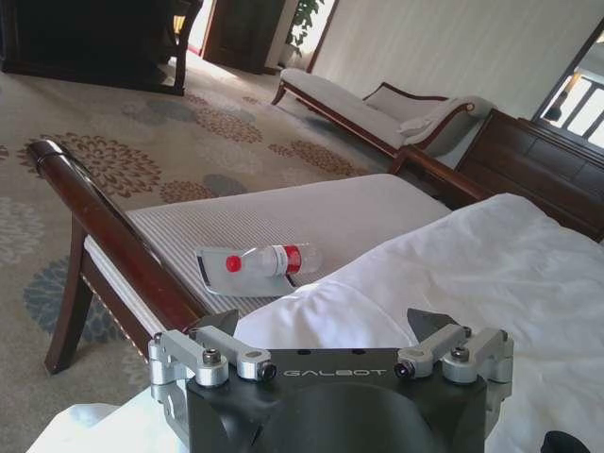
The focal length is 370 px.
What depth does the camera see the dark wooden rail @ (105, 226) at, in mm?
510

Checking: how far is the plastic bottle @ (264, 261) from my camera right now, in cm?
74.0

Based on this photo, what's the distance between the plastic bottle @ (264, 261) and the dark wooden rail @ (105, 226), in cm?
31.0

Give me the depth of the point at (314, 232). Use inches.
40.1

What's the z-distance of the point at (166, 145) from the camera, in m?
2.128

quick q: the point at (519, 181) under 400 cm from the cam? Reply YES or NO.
YES

